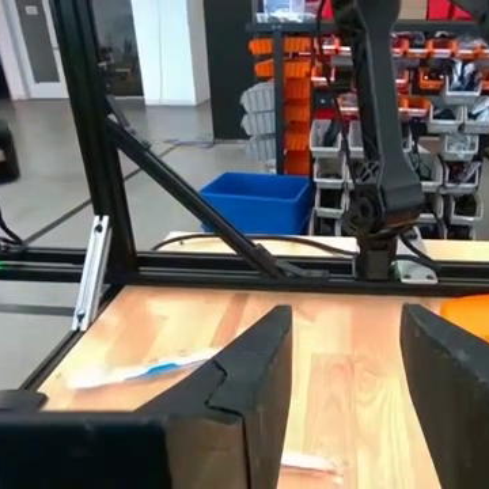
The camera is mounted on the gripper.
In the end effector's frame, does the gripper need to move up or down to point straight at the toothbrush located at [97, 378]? down
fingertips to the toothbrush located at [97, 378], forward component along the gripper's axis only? 28.5 centimeters
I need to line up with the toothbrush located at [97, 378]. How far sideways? left: 22.7 centimeters
